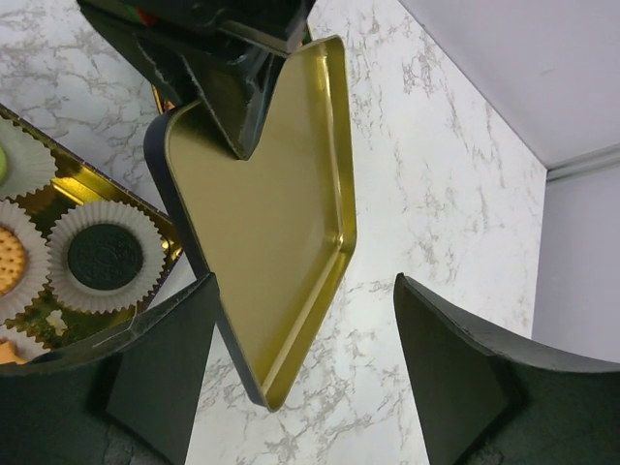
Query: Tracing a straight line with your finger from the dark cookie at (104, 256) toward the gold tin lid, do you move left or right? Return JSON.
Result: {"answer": "right"}
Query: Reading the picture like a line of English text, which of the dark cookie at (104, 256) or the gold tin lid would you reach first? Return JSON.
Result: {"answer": "the dark cookie"}
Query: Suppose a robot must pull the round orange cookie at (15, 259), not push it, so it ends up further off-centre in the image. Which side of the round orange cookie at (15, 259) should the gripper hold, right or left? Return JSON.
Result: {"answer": "left"}
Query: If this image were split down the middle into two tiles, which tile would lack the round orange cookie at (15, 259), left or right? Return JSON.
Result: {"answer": "right"}
